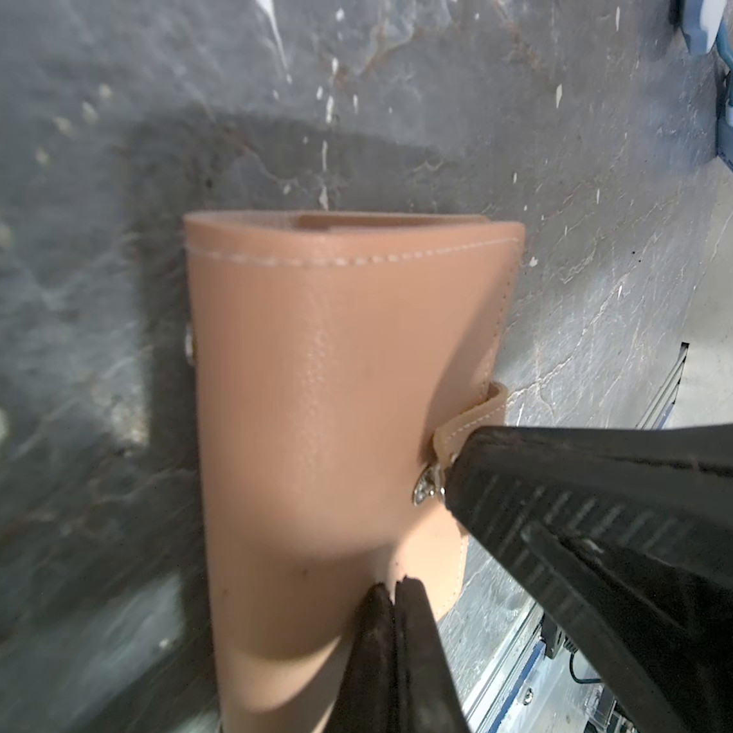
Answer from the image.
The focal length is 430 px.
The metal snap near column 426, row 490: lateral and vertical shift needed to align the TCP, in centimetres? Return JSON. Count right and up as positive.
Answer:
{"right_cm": 0.7, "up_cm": 2.7}
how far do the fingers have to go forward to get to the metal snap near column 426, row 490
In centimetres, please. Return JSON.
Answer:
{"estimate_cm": 0.7}
